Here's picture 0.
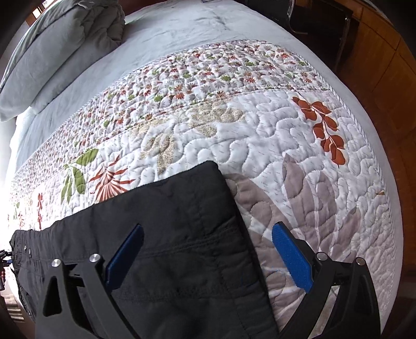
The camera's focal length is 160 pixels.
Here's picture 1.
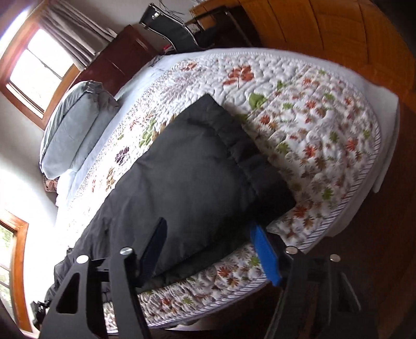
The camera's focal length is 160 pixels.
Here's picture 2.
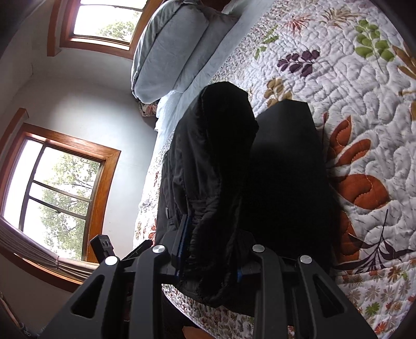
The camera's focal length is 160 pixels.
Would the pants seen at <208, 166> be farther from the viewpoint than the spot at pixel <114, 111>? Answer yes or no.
no
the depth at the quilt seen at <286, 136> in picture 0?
145 millimetres
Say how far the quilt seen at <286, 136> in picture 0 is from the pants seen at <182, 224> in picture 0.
129 millimetres
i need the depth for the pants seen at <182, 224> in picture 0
128 millimetres
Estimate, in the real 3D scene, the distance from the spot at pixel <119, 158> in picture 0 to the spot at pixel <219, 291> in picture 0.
182 millimetres
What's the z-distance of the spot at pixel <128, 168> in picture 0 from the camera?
172 millimetres
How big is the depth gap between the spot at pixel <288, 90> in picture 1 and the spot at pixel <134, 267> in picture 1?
99 millimetres
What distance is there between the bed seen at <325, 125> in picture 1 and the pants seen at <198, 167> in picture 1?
144 millimetres
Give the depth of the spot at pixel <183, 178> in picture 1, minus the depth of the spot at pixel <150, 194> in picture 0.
27 millimetres
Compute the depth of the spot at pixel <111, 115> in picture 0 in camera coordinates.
216 millimetres
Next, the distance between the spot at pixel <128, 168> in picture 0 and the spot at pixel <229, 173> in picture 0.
116 millimetres
